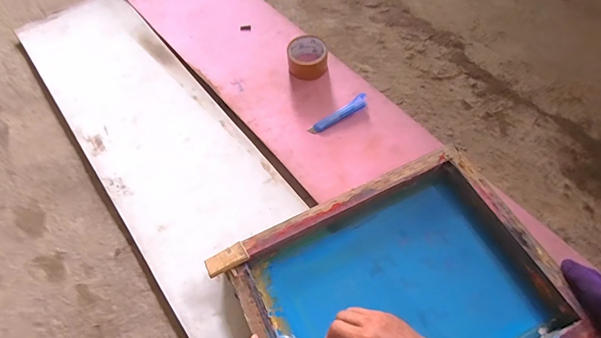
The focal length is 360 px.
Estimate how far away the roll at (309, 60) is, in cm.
78.8
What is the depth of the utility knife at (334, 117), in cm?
73.7
